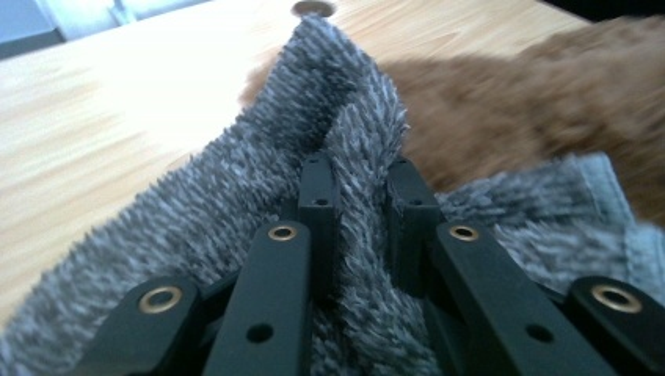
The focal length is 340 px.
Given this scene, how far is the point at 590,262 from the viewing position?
0.085 m

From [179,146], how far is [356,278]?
0.218 metres

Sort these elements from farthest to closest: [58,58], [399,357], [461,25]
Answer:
[461,25] → [58,58] → [399,357]

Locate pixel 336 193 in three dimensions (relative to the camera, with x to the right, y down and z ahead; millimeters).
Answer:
(1, 2, 91)

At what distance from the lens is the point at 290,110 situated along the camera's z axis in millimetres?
118

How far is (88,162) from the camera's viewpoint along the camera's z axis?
0.804 feet

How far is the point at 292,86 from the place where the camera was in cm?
11.5

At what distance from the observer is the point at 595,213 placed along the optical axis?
94mm

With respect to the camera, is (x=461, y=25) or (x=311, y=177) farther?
(x=461, y=25)

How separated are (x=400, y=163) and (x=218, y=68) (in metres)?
0.270

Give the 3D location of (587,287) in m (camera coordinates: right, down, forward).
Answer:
(0.046, 0.018, 0.060)

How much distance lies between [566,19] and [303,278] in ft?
1.624

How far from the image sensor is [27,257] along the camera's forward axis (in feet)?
0.657

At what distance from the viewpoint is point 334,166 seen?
100 millimetres

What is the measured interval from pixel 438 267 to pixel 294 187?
67mm

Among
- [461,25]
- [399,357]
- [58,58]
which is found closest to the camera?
[399,357]

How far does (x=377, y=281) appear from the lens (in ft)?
0.274

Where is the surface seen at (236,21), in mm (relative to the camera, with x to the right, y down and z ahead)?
(-104, -182, 370)

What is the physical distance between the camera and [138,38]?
13.50 inches

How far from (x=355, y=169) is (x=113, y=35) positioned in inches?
14.60

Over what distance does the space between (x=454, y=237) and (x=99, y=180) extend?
0.249 metres

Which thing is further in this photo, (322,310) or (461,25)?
(461,25)

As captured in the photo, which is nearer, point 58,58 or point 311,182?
point 311,182
